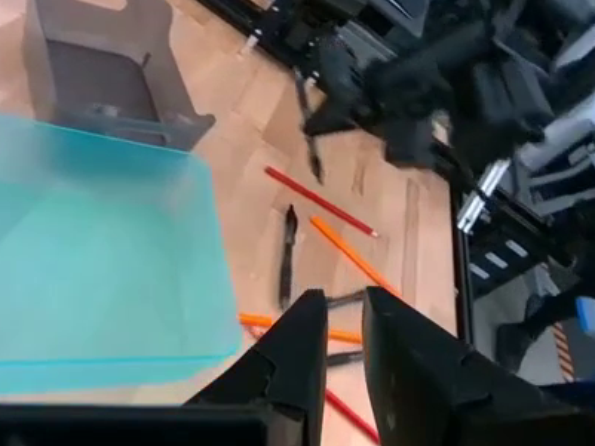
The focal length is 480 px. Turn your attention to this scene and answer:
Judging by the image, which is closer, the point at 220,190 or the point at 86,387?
the point at 86,387

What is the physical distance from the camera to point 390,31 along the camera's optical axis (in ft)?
3.307

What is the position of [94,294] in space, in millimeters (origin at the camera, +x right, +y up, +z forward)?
(-159, -56, 371)

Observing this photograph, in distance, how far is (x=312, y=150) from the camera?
65.4 centimetres

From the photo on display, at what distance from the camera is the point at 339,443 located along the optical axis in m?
0.418

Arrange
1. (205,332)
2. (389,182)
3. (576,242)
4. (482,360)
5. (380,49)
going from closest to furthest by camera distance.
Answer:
(482,360) < (205,332) < (389,182) < (576,242) < (380,49)

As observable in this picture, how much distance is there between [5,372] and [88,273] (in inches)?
4.97

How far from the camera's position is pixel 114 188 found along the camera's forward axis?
428mm

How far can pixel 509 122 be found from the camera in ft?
1.252

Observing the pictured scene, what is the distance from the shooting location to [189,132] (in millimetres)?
430

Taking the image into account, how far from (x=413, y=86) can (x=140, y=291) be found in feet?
0.996

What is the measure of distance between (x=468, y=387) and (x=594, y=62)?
750 millimetres

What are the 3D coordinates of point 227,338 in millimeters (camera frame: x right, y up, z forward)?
(-51, -84, 346)

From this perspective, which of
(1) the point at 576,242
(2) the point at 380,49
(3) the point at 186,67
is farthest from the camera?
(2) the point at 380,49

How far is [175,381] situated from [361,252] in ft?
0.966

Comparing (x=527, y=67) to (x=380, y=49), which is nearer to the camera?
(x=527, y=67)

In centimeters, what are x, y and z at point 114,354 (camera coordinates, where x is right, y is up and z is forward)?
(-13.6, -9.8, 35.3)

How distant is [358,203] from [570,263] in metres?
0.505

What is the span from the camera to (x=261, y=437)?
3.4 cm

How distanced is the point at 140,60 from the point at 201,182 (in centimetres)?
22.3

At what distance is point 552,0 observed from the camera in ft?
1.233

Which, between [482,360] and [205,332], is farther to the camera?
[205,332]

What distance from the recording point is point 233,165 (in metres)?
0.548
